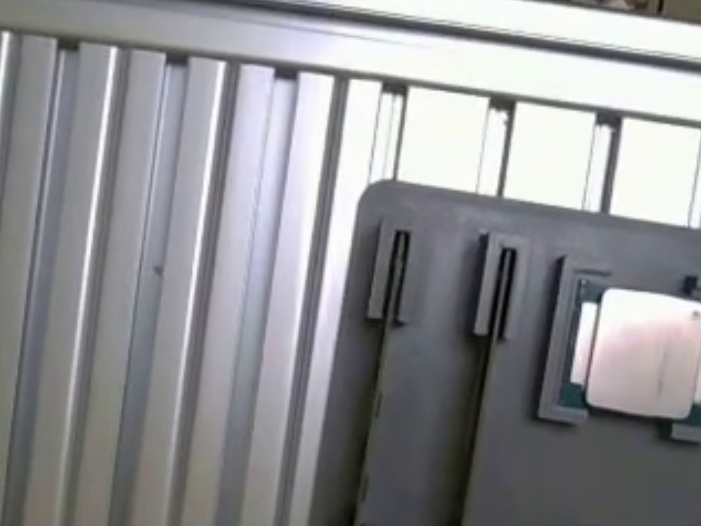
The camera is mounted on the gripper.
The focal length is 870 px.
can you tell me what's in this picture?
a dark gray plate with slots holds a square chip with a shiny metal top, and it's sitting on a ridged silver metal surface.
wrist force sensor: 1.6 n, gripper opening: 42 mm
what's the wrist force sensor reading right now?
the wrist force sensor reads 1.6 n.
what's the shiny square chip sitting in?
a dark gray holder
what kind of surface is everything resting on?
a ridged silver metal surface
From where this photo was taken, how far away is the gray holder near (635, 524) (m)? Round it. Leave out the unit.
0.31
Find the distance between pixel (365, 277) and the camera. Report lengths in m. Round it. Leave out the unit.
0.32
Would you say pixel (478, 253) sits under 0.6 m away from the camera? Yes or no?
Yes
